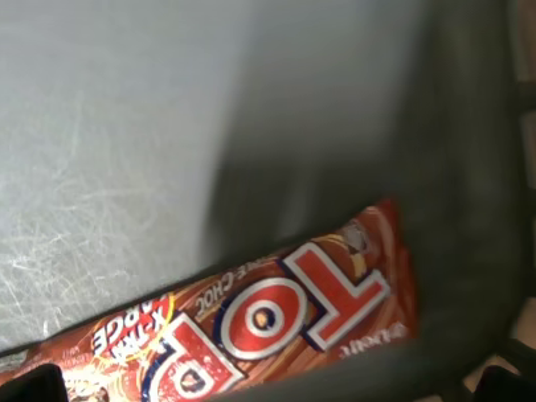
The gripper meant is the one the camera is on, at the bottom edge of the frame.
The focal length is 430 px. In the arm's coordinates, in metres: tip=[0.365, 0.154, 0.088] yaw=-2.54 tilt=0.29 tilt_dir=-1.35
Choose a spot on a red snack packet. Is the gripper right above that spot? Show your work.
Red snack packet: pixel (314, 303)
Spot straight below the gripper: (244, 302)
Error right in the picture ≈ 0.024 m
Error up in the picture ≈ 0.000 m
Picture right, in the arm's axes = (cos(yaw), sin(yaw)) = (cos(-2.54), sin(-2.54)) = (-0.824, -0.566)
Picture up, in the arm's axes = (-sin(yaw), cos(yaw)) = (0.566, -0.824)
Move = error right × picture right + error up × picture up = 0.024 × (-0.824, -0.566) + 0.000 × (0.566, -0.824) = (-0.020, -0.014) m
New position = tip + move = (0.365, 0.154) + (-0.020, -0.014) = (0.345, 0.140) m
Length of the move = √((-0.020)² + (-0.014)²) = 0.024 m
Lined up (within 0.02 m)? 0.024 ≥ 0.02, so no
